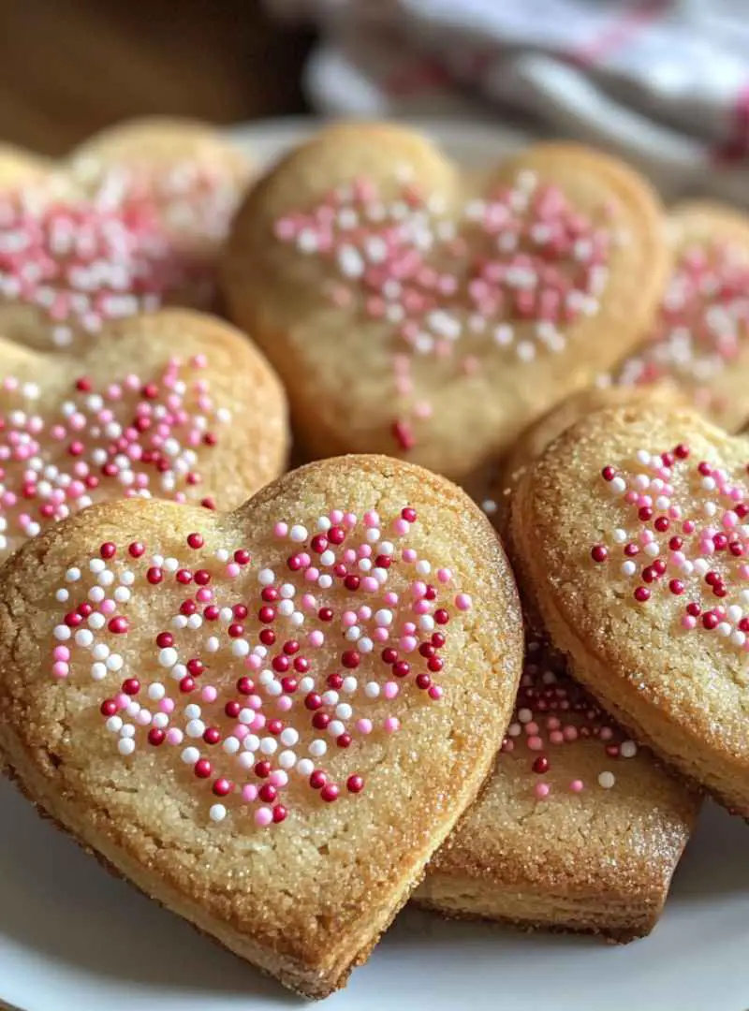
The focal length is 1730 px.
Please report the distance between the lens and the heart-shaped cookie @ (x=441, y=288). Use inches.
9.7
I need the width of the heart-shaped cookie @ (x=441, y=288). Use inches.
2.4
